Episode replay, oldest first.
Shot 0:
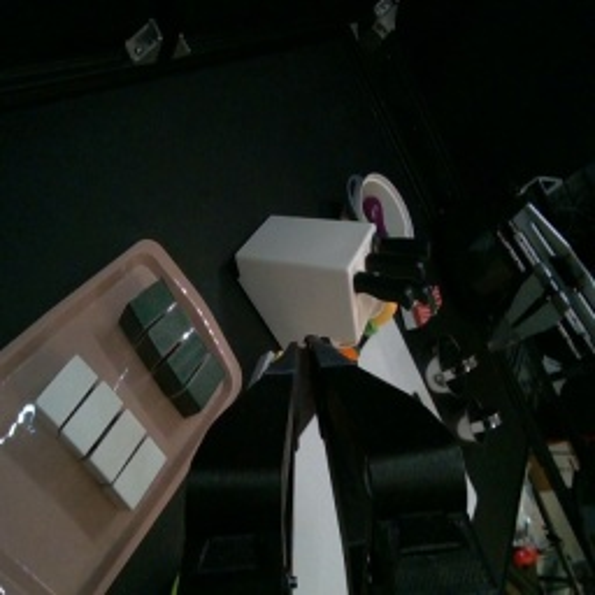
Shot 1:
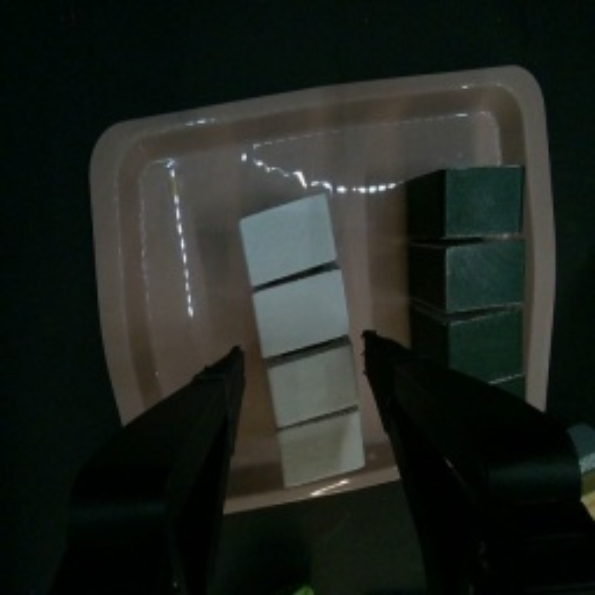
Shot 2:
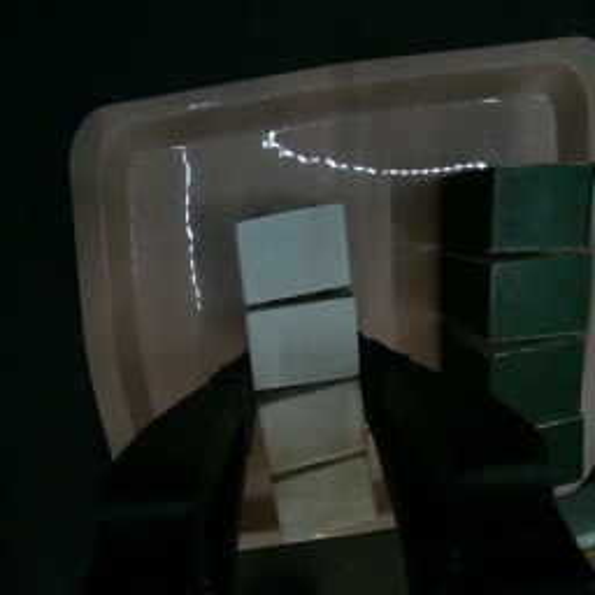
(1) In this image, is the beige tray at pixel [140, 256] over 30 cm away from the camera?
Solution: Nope.
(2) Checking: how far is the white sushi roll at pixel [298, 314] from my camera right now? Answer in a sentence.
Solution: The camera is separated from the white sushi roll at pixel [298, 314] by 11.4 cm.
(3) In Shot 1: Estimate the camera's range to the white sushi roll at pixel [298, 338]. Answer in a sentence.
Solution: The camera depth at the white sushi roll at pixel [298, 338] is 14.1 cm.
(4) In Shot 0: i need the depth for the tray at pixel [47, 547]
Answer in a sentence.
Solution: The camera is separated from the tray at pixel [47, 547] by 24.4 cm.
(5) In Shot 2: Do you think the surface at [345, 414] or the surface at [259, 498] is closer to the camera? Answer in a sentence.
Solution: Of the surface at [345, 414] and the surface at [259, 498], the one in front from the camera's view is the surface at [345, 414].
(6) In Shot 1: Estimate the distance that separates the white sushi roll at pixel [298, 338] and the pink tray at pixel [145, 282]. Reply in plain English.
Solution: Straight-line distance, the white sushi roll at pixel [298, 338] to the pink tray at pixel [145, 282]: 8.0 cm.
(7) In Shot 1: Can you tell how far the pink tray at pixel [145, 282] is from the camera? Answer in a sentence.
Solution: The camera depth at the pink tray at pixel [145, 282] is 17.1 cm.
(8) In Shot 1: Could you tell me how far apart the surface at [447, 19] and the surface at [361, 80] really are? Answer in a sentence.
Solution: The 3D distance between the surface at [447, 19] and the surface at [361, 80] comes to 4.5 cm.
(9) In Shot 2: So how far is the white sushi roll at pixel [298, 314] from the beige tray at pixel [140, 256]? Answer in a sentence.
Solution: The estimated distance from the beige tray at pixel [140, 256] to the white sushi roll at pixel [298, 314] is 7.5 cm.
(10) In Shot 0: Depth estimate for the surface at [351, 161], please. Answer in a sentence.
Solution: The camera sees the surface at [351, 161] at a depth of 57.6 cm.
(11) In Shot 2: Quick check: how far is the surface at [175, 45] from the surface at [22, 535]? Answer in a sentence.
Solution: The estimated distance from the surface at [22, 535] to the surface at [175, 45] is 17.8 cm.
